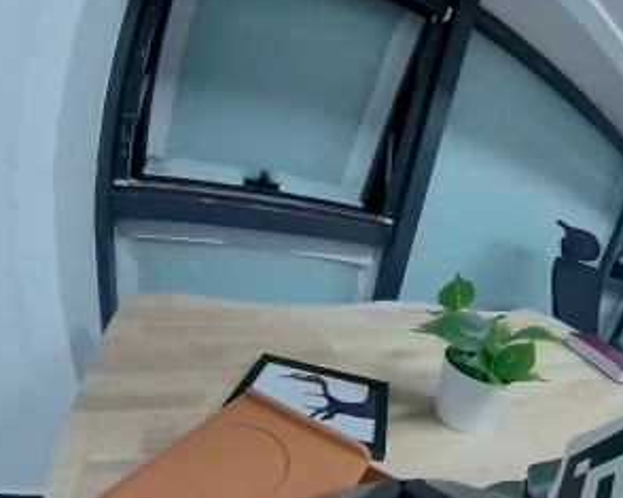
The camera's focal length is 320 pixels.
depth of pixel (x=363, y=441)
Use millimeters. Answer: 327
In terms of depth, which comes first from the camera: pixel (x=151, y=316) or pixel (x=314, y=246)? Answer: pixel (x=151, y=316)
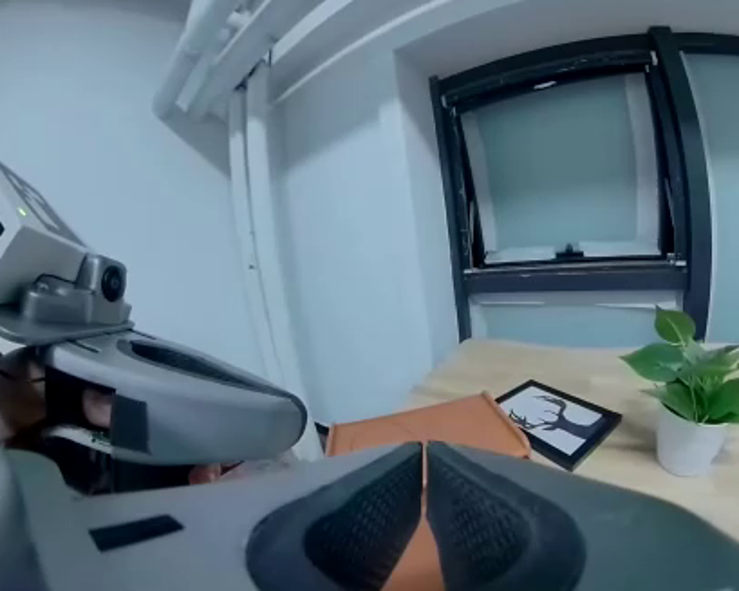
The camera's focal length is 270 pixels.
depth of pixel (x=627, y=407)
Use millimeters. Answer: 321
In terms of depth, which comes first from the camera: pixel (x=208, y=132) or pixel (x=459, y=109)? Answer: pixel (x=459, y=109)
